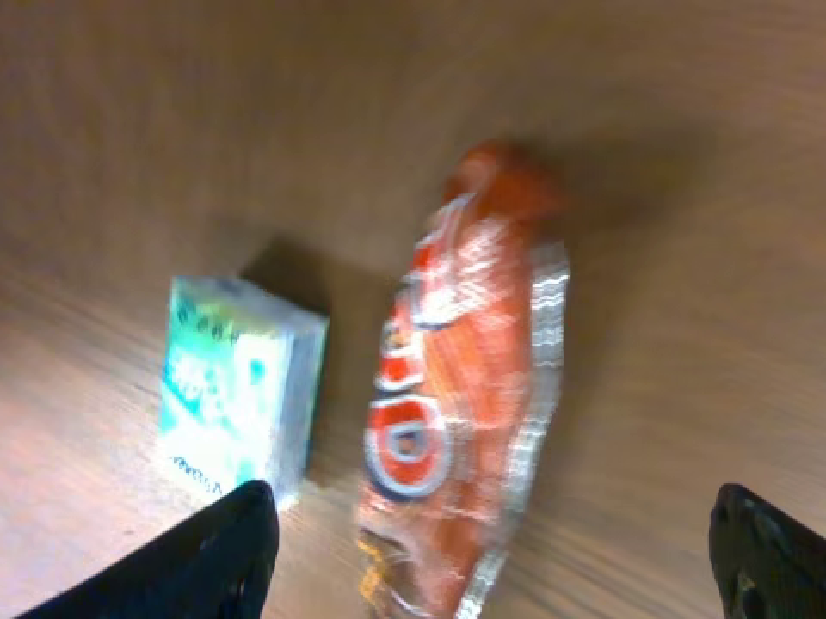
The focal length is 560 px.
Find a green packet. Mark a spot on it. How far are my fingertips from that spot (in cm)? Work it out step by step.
Where the fingertips would meet: at (489, 512), depth ≈ 9.5 cm
Green packet: at (245, 337), depth ≈ 17.1 cm
Ahead = object depth − fingertip depth = 17.1 − 9.5 = 7.6 cm
Right of the fingertips ≈ -7.5 cm
Down from the fingertips ≈ -2.5 cm
Distance = √(ahead² + right² + down²) = √(7.6² + (-7.5)² + (-2.5)²) = 11.0 cm
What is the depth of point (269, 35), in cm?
18.7
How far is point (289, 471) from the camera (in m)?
0.196
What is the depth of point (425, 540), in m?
0.165
